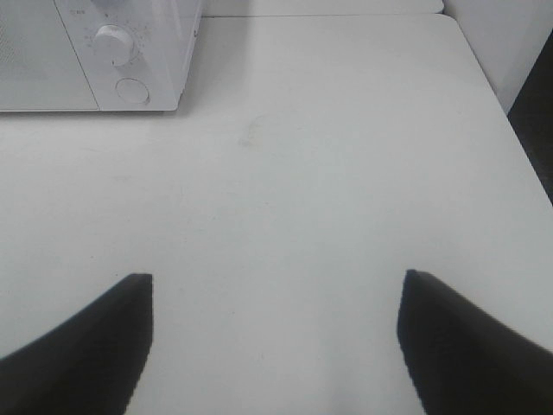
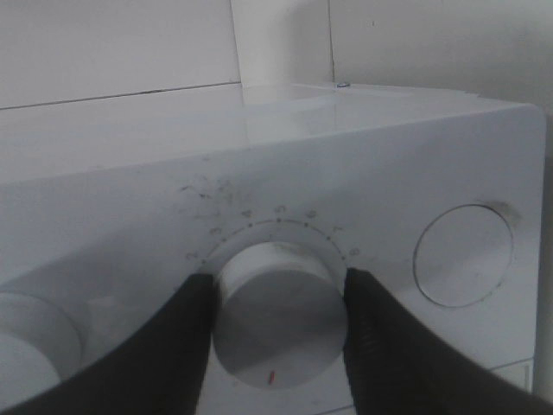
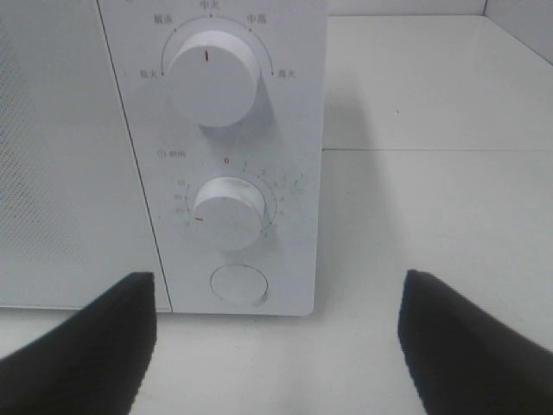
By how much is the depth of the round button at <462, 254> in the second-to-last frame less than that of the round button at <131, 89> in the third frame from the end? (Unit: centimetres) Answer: 35.3
